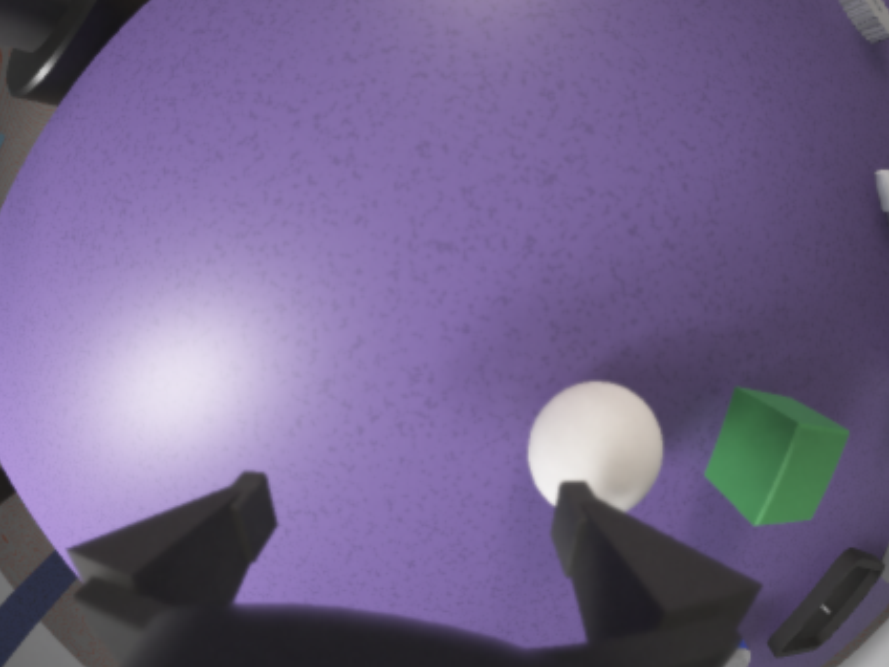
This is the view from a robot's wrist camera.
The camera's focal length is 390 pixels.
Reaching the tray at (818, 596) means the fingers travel 28 cm to the right, 14 cm down and 4 cm forward.
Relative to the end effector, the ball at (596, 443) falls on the right.
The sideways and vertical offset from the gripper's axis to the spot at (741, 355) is 12 cm to the right and 3 cm up.
